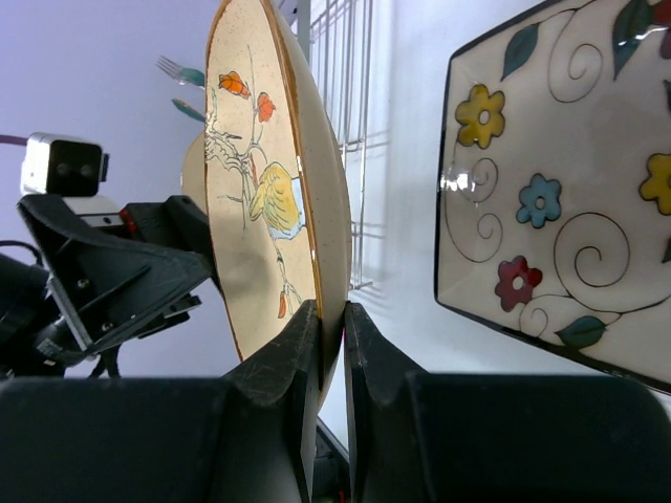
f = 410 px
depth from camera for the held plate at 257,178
approx. 218 millimetres

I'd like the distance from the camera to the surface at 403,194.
approx. 438 millimetres

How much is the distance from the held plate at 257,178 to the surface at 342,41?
approx. 435 millimetres

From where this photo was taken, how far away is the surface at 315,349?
approx. 114 millimetres

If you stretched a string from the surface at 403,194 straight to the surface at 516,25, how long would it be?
approx. 196 millimetres

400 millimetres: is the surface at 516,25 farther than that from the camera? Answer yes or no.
no

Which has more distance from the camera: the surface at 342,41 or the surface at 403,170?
the surface at 342,41

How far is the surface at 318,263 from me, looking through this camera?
approx. 129 millimetres

